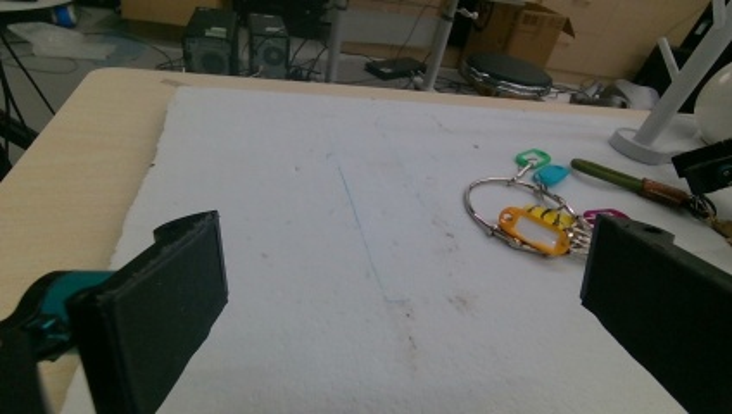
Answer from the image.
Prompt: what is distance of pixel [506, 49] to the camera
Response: Approximately 220.5 centimetres.

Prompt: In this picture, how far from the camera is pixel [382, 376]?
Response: It's roughly 17.0 centimetres from the lens.

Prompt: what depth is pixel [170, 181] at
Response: I'd say 24.6 centimetres.

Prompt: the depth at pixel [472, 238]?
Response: Close to 25.6 centimetres.

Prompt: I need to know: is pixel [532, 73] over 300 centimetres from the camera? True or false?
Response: False.

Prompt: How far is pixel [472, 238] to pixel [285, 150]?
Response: 15.7 centimetres or so.

